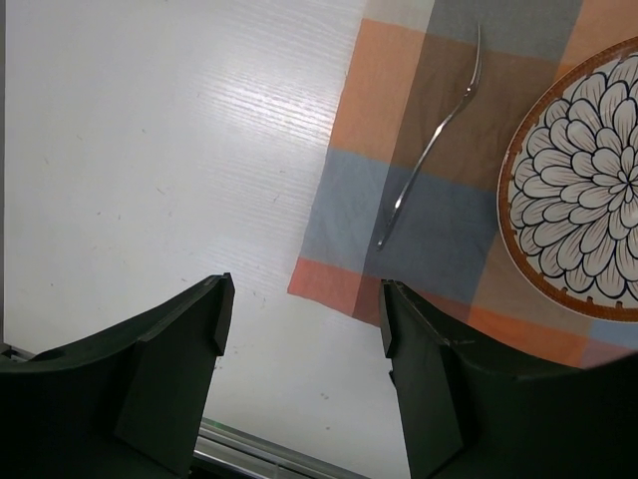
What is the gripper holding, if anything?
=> Nothing, it's empty.
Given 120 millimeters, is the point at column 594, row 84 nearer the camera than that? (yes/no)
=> No.
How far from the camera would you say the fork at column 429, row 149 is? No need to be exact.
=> 319 millimeters.
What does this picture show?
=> A thin metal fork and a plate with a flower pattern lie on a checkered cloth on a white surface, with two black gripper fingers at the bottom.
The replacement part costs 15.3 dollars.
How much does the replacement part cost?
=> The replacement part costs 15.3 dollars.
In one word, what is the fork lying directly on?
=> Cloth
